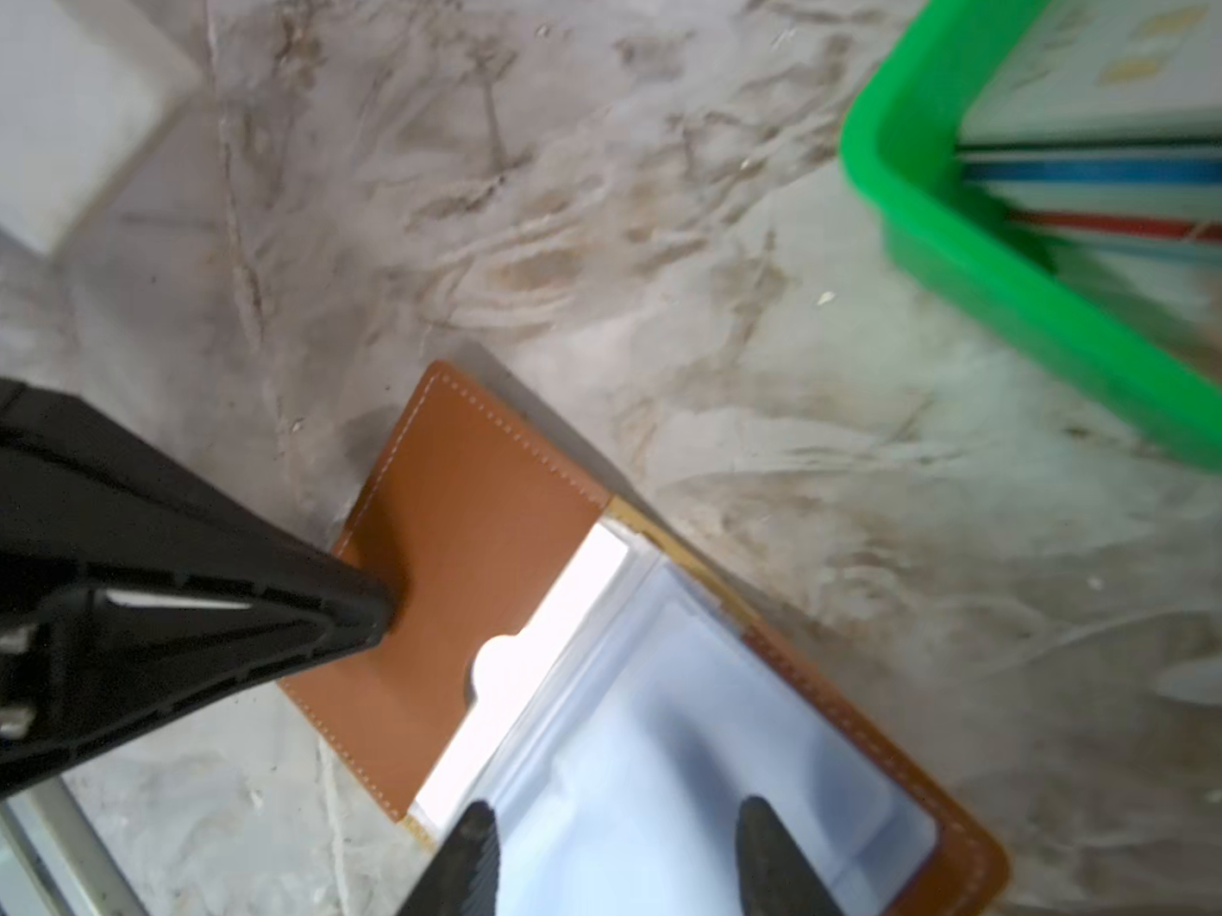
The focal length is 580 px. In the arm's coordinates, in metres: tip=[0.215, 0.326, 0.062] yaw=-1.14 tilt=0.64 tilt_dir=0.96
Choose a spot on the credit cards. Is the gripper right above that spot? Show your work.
Credit cards: at (1200, 122)
Spot straight below the gripper: (667, 759)
Offset right in the picture ≈ 0.086 m
Offset up in the picture ≈ 0.098 m
Picture right, in the arm's axes = (cos(yaw), sin(yaw)) = (cos(-1.14), sin(-1.14)) = (0.418, -0.909)
Picture up, in the arm's axes = (-sin(yaw), cos(yaw)) = (0.909, 0.418)
Move = offset right × picture right + offset up × picture up = 0.086 × (0.418, -0.909) + 0.098 × (0.909, 0.418) = (0.125, -0.037) m
Target = tip + move = (0.215, 0.326) + (0.125, -0.037) = (0.340, 0.289) m
Length of the move = √(0.125² + (-0.037)²) = 0.130 m
Lined up (within 0.02 m)? 0.130 ≥ 0.02, so no
